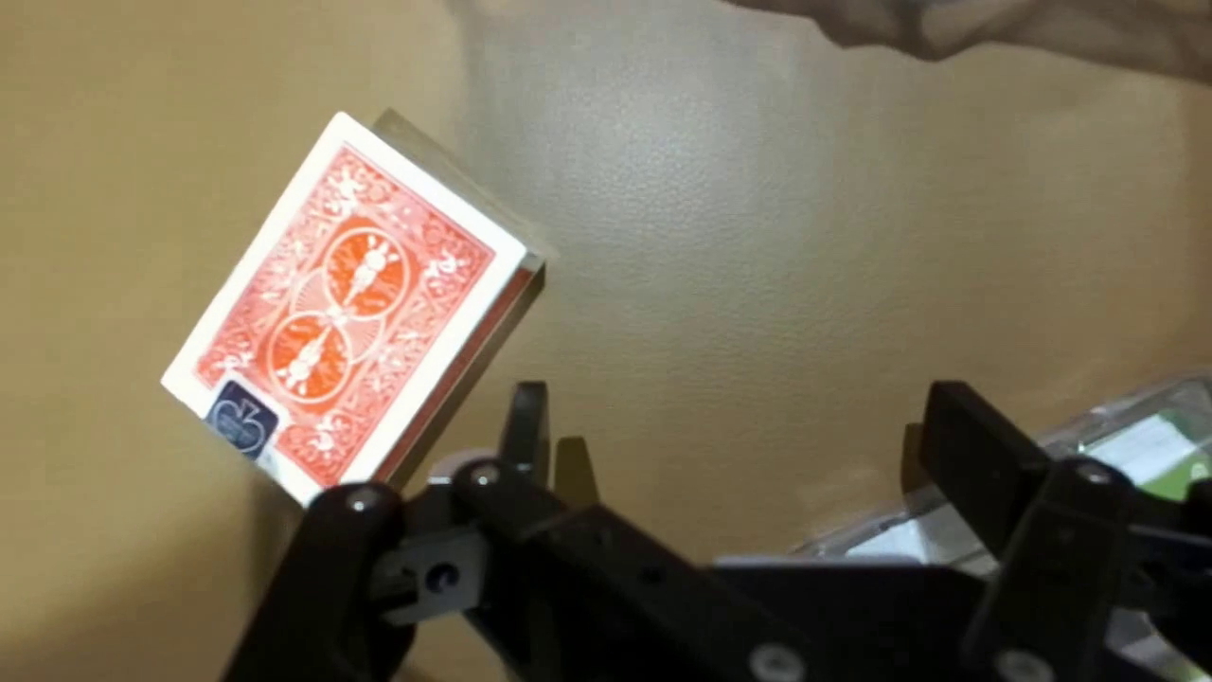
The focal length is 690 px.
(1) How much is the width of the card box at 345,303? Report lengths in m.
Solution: 0.074 m
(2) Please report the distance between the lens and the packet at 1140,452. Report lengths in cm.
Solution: 17.3 cm
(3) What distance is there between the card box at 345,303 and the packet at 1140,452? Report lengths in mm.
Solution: 208 mm
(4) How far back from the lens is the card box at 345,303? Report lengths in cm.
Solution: 18.9 cm
